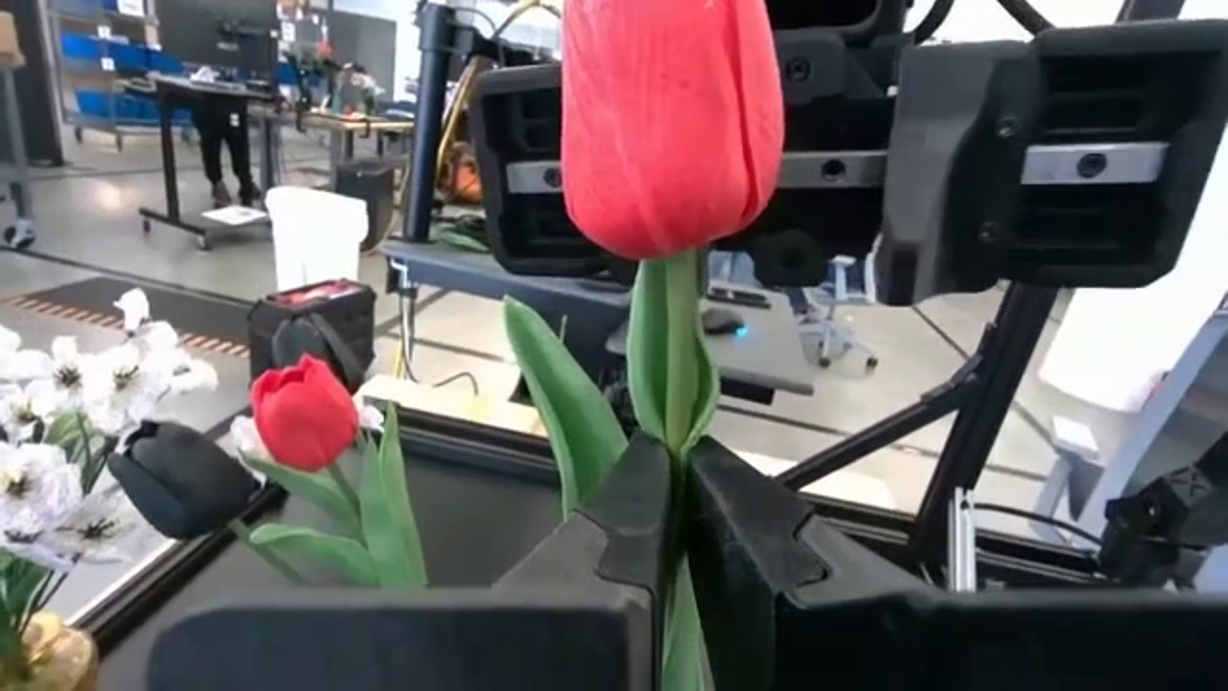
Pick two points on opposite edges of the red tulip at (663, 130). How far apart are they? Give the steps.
Actual size: about 3.2 cm
Endpoints: (563, 130), (783, 130)
Apparent size = 783 - 563 = 220 px
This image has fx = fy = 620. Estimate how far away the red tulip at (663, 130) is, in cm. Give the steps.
Distance = focal length * actual size / apparent size = 620 * 3.2 / 220 = 9.0 cm
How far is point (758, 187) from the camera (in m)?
0.088
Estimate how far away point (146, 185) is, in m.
4.824
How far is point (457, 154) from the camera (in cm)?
113.5
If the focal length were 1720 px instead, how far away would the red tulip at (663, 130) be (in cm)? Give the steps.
Distance = focal length * actual size / apparent size = 1720 * 3.2 / 220 = 25.0 cm
